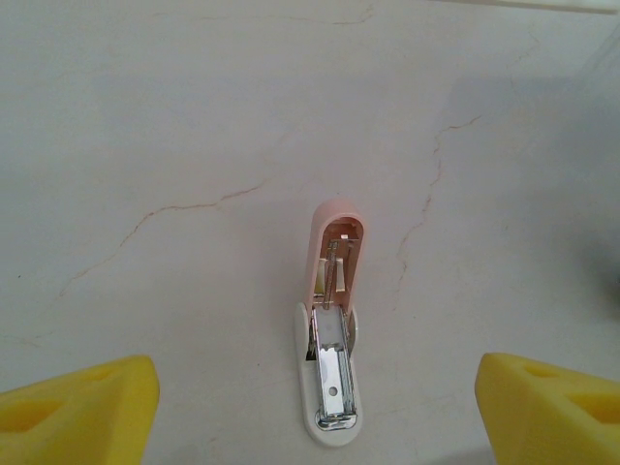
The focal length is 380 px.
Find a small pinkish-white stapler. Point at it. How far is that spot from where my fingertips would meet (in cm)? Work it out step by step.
Where the fingertips would meet: pixel (316, 373), depth ≈ 9.4 cm
Small pinkish-white stapler: pixel (325, 319), depth ≈ 18.7 cm
Ahead = object depth - fingertip depth = 18.7 - 9.4 = 9.3 cm
Right of the fingertips ≈ 0.6 cm
Down from the fingertips ≈ 0.8 cm
Distance = √(ahead² + right² + down²) = √(9.3² + 0.6² + 0.8²) = 9.4 cm
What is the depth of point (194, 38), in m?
0.335
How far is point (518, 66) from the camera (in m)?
0.424
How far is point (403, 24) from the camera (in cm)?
42.5
